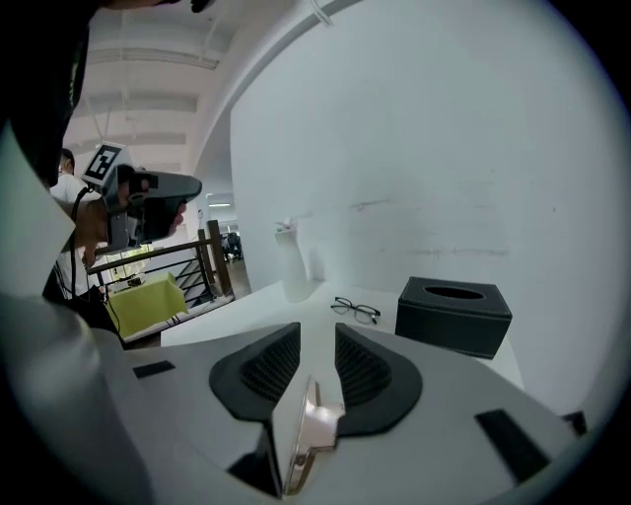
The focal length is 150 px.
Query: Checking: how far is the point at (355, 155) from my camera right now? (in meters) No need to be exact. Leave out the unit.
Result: 0.43
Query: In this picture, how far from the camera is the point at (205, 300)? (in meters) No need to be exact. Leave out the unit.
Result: 2.02
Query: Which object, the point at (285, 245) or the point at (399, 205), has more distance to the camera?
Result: point at (285, 245)
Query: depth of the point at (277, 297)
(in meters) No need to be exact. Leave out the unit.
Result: 0.53
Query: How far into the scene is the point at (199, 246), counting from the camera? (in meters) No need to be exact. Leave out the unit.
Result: 1.78
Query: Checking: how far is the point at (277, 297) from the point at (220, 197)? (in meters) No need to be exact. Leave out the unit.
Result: 5.32
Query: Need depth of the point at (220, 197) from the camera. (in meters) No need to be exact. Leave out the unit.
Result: 4.33
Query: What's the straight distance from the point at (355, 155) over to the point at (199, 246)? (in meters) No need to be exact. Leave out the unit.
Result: 2.26
